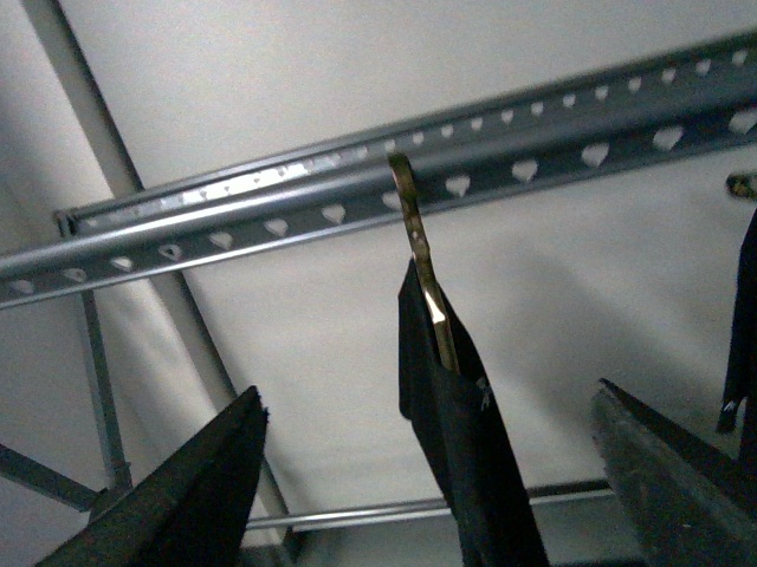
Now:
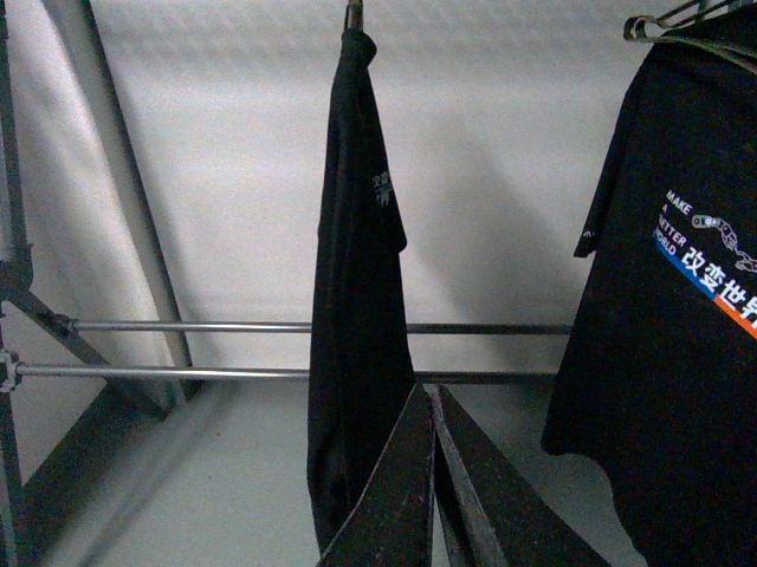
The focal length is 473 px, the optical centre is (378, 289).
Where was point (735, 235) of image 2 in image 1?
out of view
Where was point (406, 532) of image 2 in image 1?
on the gripper
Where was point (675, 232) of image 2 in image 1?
out of view
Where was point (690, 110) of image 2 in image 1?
out of view
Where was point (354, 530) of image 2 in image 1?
on the gripper
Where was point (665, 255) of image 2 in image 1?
out of view
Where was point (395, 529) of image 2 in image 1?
on the gripper
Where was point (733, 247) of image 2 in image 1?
out of view
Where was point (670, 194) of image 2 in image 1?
out of view
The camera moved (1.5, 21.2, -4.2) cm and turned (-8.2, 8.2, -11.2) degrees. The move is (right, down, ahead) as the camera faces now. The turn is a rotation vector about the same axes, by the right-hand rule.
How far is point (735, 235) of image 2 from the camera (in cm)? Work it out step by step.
In image 1: out of view, so can't triangulate
Depth ≈ 53.0 cm
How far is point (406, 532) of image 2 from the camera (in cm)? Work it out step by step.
In image 1: it moves with the camera, so can't triangulate
Depth ≈ 6.1 cm
